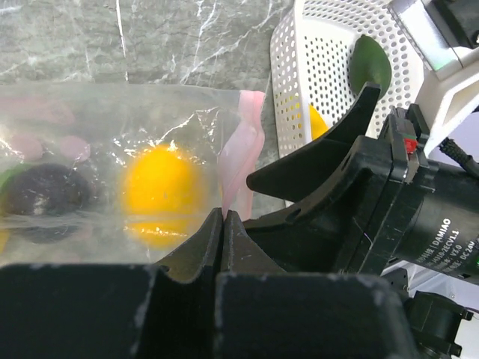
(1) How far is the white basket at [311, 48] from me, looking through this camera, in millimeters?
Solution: 427 millimeters
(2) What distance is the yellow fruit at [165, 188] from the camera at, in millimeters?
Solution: 323 millimeters
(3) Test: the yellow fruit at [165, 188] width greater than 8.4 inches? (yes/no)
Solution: no
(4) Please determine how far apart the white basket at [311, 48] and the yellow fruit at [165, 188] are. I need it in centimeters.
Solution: 29.6 centimeters
